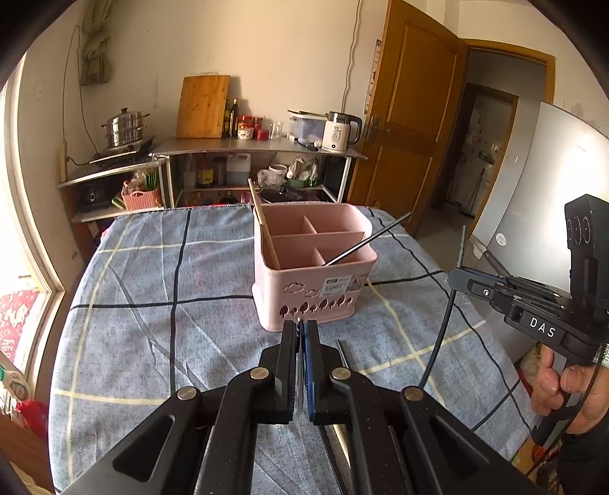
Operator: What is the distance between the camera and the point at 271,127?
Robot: 135.2 cm.
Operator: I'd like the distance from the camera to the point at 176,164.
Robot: 112.9 cm.
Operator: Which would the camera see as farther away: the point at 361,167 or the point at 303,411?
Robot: The point at 361,167.
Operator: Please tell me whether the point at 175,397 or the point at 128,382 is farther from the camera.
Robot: The point at 128,382.
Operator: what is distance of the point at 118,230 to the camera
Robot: 42.4 cm.
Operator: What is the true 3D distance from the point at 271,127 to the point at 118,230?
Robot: 127.3 cm.
